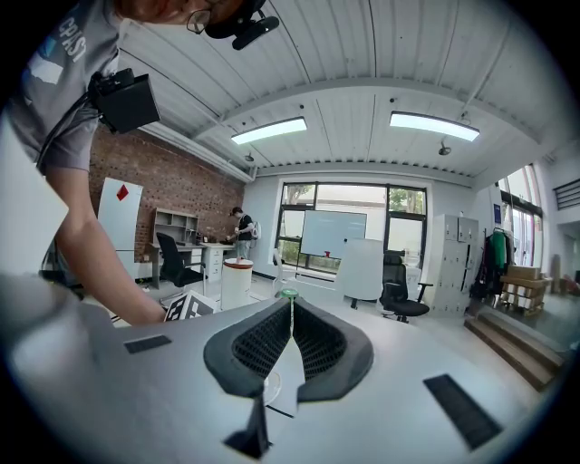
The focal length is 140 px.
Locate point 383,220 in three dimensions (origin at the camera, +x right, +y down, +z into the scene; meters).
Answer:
(2.037, -0.226, 2.712)

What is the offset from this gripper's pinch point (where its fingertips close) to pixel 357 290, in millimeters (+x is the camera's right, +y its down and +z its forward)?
(199, 122, 255)

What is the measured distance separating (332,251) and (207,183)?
301.2 cm

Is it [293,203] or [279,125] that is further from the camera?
[293,203]

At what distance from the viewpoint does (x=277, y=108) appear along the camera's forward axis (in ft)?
5.046

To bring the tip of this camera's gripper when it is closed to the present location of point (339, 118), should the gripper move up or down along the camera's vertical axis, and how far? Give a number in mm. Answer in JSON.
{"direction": "up", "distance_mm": 1664}

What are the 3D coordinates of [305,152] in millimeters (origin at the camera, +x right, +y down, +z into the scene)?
(288, -1634, 2629)

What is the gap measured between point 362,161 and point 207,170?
3377 millimetres

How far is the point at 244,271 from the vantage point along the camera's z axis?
1.702 feet

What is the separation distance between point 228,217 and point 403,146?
13.442 feet

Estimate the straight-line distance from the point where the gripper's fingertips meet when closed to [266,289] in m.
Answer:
2.807

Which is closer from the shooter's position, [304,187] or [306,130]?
[306,130]

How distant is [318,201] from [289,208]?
0.779m

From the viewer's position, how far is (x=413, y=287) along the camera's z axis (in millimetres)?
1840

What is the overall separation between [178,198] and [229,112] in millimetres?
1773

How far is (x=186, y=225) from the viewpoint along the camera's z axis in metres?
2.253

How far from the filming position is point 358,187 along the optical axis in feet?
9.760

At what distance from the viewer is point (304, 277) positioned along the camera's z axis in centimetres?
277.5

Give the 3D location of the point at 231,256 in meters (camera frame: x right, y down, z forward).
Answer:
(-1.493, 0.622, 3.191)

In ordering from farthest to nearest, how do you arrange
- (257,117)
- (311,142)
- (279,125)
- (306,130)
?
(311,142), (306,130), (257,117), (279,125)

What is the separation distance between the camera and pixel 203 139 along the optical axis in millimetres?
2162

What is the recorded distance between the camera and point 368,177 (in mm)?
2627

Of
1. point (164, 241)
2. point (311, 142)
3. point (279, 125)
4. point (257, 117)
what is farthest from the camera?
point (311, 142)

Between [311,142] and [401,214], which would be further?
[401,214]

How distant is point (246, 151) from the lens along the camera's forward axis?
2.729 meters

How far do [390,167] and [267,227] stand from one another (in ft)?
10.364

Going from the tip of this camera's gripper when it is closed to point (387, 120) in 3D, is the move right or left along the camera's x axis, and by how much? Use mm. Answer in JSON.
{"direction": "right", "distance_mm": 1337}
